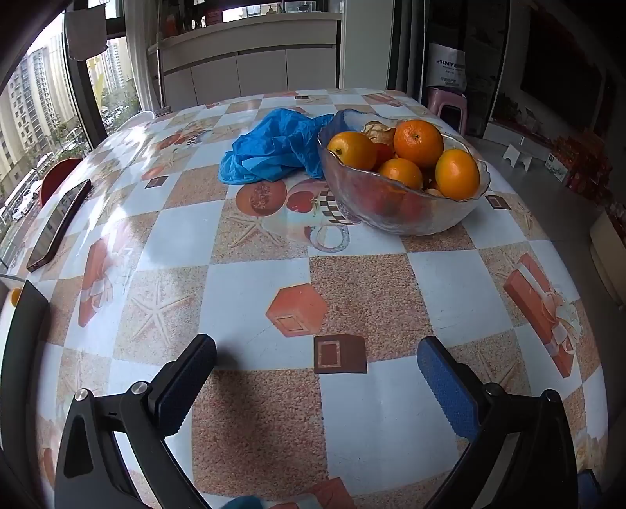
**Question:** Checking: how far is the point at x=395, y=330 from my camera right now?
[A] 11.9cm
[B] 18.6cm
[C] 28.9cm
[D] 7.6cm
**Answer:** A

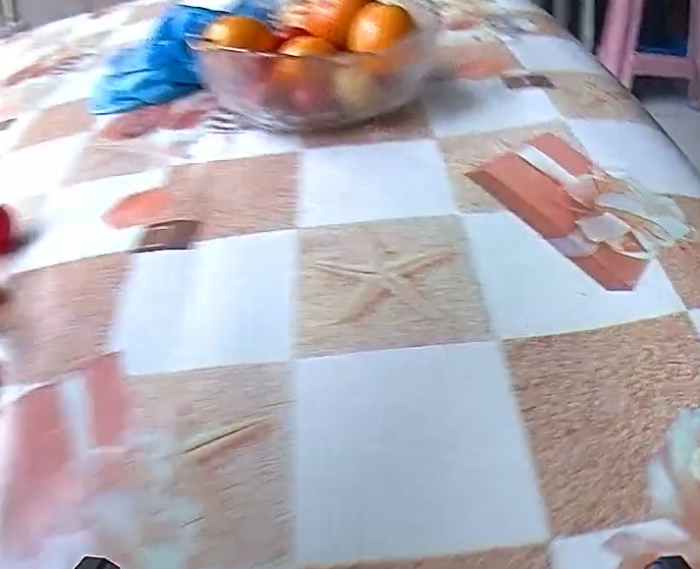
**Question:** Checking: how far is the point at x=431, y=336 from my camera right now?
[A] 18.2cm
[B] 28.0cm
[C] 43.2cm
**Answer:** A

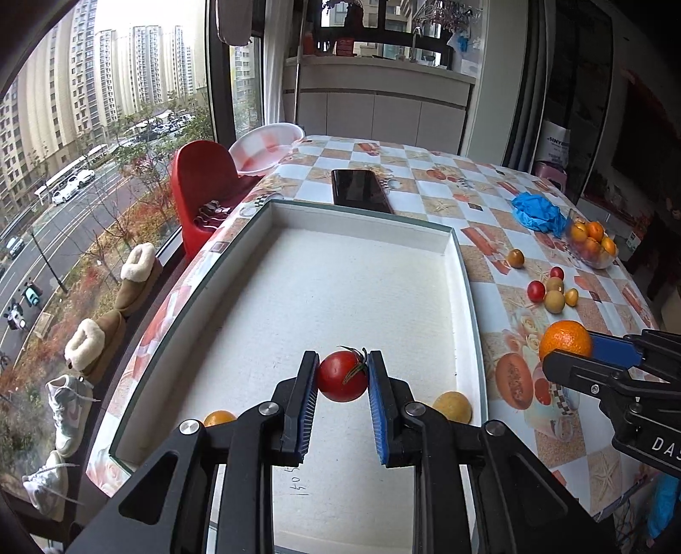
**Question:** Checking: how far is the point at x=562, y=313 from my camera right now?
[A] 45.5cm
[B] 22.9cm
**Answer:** B

